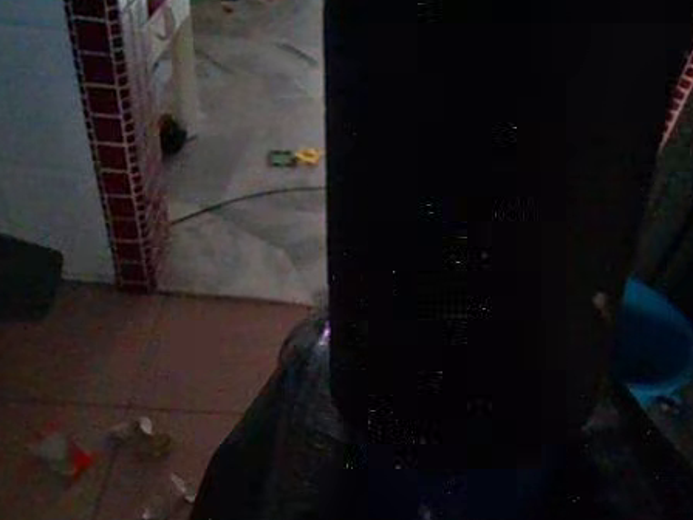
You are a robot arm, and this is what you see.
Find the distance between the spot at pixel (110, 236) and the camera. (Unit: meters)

1.123

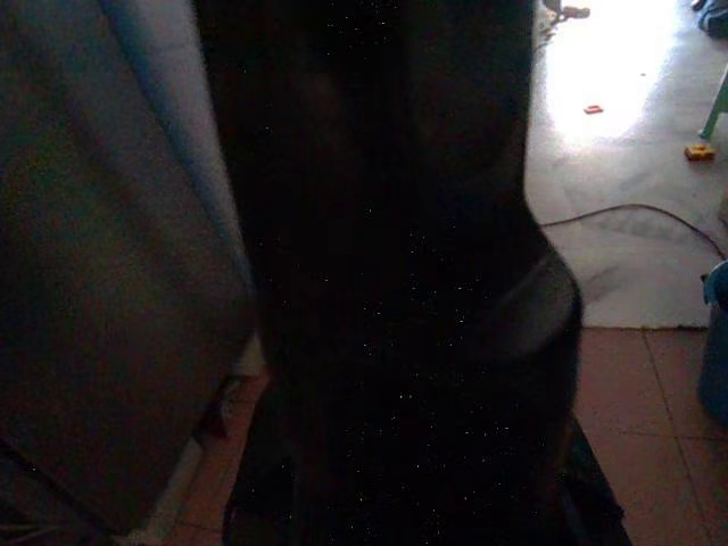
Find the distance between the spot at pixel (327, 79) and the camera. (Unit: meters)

0.077

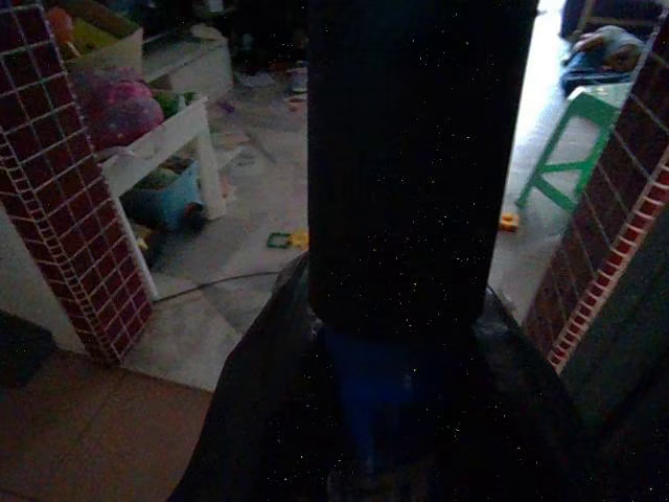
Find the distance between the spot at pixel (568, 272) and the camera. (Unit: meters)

0.660

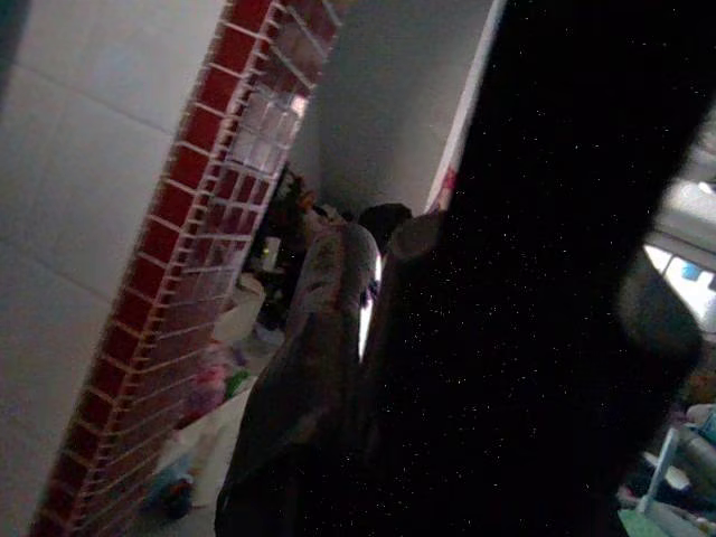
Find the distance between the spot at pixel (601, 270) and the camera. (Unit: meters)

0.046

